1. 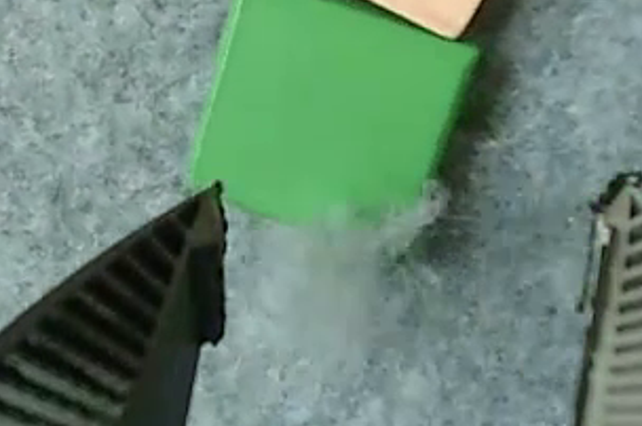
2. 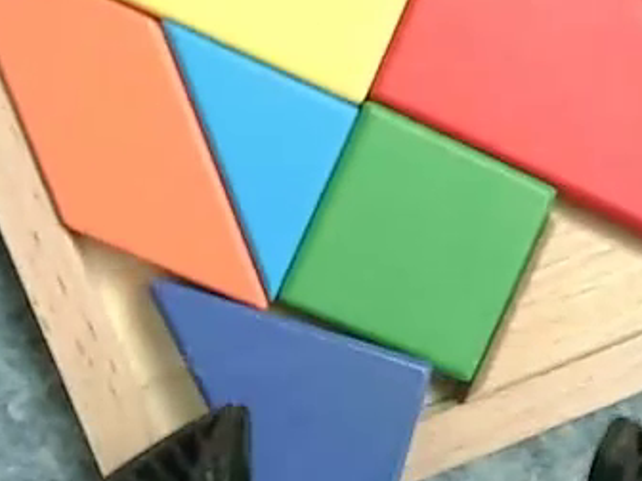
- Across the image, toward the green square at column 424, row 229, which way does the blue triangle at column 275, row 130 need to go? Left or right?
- Right.
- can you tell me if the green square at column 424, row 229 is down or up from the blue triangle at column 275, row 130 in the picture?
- Down.
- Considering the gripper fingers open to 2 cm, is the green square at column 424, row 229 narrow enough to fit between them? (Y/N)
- N.
